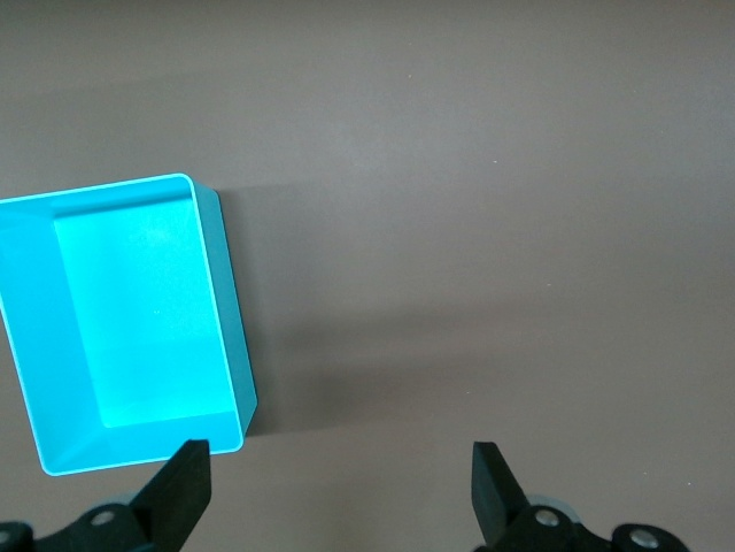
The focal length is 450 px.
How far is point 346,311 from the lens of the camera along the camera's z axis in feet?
1.94

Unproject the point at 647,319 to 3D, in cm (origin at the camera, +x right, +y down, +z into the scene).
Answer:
(36.8, 5.1, 58.9)

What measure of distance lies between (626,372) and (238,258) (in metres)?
0.54

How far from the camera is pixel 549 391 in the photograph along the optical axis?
1.981ft

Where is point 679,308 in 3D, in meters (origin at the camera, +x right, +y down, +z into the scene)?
(0.410, 0.037, 0.586)

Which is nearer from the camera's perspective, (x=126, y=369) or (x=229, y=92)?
(x=229, y=92)

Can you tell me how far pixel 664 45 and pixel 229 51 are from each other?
53.6 centimetres

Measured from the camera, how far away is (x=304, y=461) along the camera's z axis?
2.038 ft

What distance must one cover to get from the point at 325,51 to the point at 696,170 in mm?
492

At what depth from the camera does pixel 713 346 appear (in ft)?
1.95

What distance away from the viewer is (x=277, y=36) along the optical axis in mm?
544

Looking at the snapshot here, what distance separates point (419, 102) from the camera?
0.55 meters

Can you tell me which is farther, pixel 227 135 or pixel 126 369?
pixel 126 369

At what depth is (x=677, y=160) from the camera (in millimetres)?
560

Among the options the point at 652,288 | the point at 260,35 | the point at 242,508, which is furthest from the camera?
the point at 242,508

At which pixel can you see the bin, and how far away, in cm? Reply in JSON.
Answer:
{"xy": [231, 334], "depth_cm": 53.8}

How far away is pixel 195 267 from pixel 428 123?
0.35m

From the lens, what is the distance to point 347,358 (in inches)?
23.62
